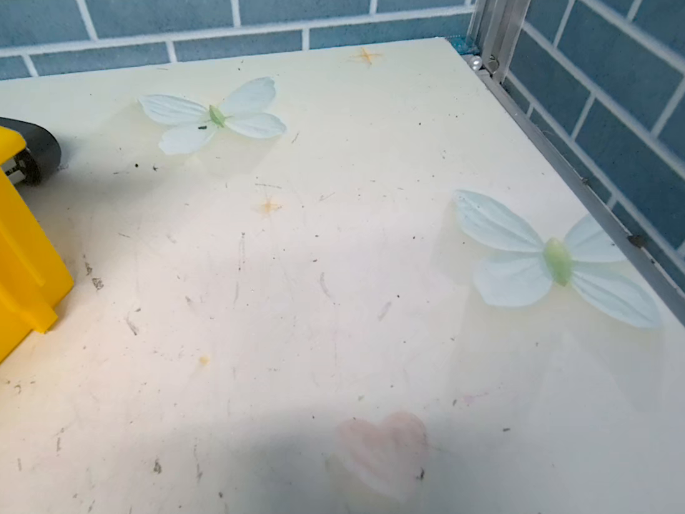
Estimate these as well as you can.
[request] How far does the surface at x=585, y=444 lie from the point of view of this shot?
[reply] Around 17.7cm.
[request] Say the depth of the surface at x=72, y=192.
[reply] Around 25.5cm.
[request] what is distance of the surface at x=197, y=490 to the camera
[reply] Around 14.9cm.
